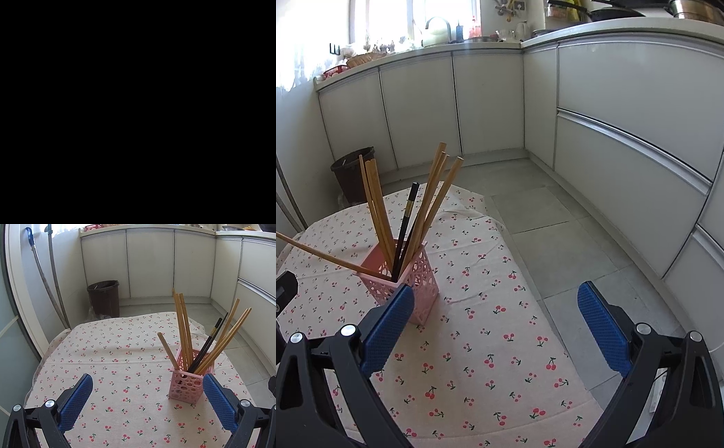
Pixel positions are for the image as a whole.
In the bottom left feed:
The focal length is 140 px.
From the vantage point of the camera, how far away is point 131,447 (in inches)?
7.71

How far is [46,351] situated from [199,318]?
3.571 feet

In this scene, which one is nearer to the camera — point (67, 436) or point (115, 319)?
point (67, 436)

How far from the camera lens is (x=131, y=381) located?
0.329 meters

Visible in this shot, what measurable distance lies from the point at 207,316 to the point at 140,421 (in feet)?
3.620

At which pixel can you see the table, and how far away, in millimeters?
[109,352], 417 millimeters

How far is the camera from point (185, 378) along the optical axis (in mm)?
224

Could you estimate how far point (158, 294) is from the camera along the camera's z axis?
48.64 inches

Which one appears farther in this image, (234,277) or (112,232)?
(112,232)

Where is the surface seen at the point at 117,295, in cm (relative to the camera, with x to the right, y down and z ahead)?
(-16.5, -31.6, 101.8)

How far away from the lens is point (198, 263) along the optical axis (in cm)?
101.9

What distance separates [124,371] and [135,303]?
40.17 inches

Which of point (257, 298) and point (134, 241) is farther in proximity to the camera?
point (134, 241)

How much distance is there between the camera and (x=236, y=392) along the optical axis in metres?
0.256

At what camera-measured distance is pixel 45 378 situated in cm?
34.1

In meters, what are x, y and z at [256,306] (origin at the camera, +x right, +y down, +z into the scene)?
(0.721, -0.187, 0.587)

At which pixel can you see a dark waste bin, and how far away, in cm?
[104,297], 94.8 cm

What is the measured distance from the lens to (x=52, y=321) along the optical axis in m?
0.650

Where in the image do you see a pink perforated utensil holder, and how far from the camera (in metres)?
(189, 381), 0.222 metres

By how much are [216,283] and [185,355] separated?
1.136 metres
